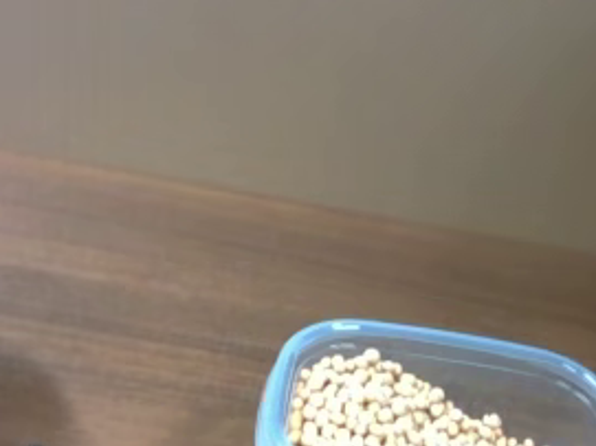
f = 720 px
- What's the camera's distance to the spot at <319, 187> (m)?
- About 0.632 metres.
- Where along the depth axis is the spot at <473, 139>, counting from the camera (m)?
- About 0.598 metres.
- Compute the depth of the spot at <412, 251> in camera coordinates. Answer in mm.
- About 584 millimetres.
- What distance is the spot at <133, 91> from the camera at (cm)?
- About 61.5 centimetres.
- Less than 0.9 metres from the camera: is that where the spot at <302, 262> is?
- Yes.
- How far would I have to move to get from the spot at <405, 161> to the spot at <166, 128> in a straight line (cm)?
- About 20.5 centimetres.
